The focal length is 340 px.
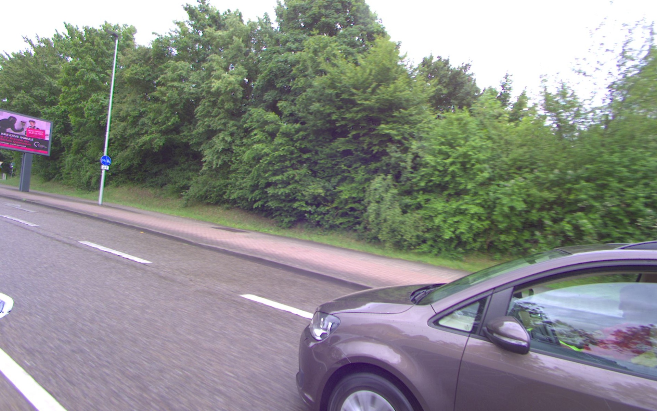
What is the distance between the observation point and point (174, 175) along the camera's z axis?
938 inches

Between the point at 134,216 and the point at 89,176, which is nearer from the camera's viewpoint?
the point at 134,216

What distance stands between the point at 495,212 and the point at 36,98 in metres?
45.1

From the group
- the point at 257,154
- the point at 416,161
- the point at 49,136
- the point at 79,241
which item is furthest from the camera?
the point at 49,136

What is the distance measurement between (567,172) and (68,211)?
21430 millimetres

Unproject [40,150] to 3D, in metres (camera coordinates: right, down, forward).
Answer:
(-23.51, -5.01, 27.38)

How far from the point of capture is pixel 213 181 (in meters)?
22.3

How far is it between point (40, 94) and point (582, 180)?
43767 millimetres

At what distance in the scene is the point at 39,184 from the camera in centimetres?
3781

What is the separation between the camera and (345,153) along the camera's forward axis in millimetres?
17194

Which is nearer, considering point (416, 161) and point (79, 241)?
point (79, 241)

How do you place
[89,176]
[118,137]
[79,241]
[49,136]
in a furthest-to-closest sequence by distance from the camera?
[89,176], [49,136], [118,137], [79,241]

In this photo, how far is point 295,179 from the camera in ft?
55.1

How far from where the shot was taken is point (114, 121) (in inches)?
943

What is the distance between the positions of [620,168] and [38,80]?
4639 centimetres

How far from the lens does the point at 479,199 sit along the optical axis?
13.0 metres

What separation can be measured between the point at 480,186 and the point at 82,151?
36437mm

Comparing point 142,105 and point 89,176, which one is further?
point 89,176

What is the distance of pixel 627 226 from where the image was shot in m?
10.7

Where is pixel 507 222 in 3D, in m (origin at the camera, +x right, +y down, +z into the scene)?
(6.45, 0.28, 12.29)

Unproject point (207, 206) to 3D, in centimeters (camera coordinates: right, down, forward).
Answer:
(-841, -52, 2324)

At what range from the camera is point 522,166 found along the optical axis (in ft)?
45.5

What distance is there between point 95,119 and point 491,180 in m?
28.7
